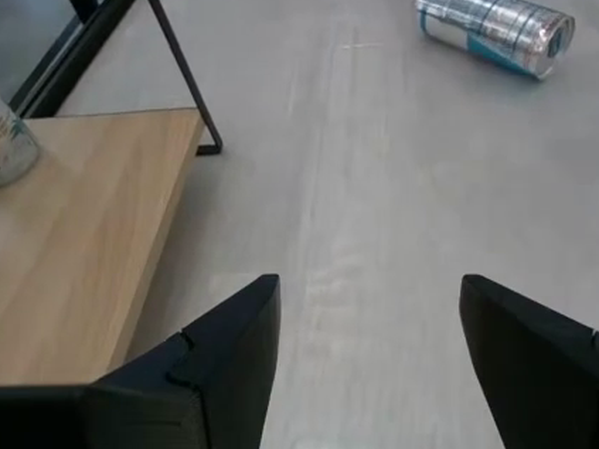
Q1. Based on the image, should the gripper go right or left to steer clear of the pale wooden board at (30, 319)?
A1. right

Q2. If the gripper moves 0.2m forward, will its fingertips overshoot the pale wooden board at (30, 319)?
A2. yes

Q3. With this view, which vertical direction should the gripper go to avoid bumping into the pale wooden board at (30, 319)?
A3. up

